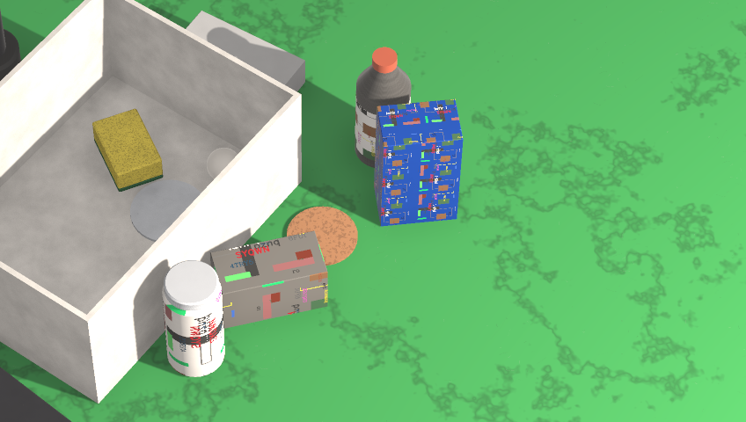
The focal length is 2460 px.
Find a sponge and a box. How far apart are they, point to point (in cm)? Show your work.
Sponge: at (127, 149), depth ≈ 302.0 cm
Box: at (271, 279), depth ≈ 286.9 cm
Difference in the image plane ≈ 23.9 cm
Depth difference = 302.0 − 286.9 = 15.1 cm
Total distance = √(difference in the image plane² + depth difference²) = √(23.9² + 15.1²) = 28.3 cm
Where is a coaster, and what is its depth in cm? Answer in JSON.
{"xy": [160, 207], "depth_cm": 300.9}
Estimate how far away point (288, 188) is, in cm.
302.0
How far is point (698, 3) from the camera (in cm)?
323.3
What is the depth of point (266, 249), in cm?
289.4
